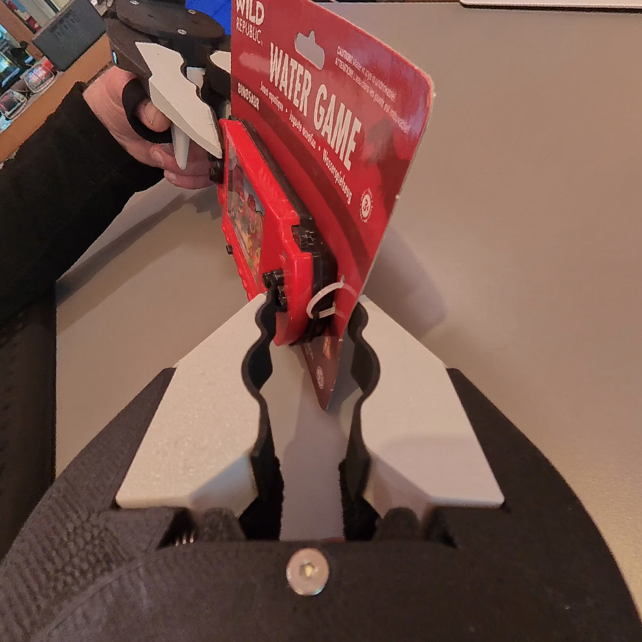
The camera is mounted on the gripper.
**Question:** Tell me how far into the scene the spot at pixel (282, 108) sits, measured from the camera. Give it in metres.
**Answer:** 0.159 metres

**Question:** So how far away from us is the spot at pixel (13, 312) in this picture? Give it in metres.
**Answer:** 0.365 metres

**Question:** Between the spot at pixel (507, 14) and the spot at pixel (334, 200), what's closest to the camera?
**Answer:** the spot at pixel (334, 200)

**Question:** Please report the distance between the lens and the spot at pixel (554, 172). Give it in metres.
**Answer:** 0.193 metres

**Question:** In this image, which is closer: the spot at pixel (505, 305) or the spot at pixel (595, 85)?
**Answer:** the spot at pixel (505, 305)

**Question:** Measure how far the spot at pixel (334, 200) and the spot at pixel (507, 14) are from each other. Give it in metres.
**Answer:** 0.285 metres

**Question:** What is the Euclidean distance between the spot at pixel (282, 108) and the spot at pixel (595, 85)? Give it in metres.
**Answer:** 0.186 metres

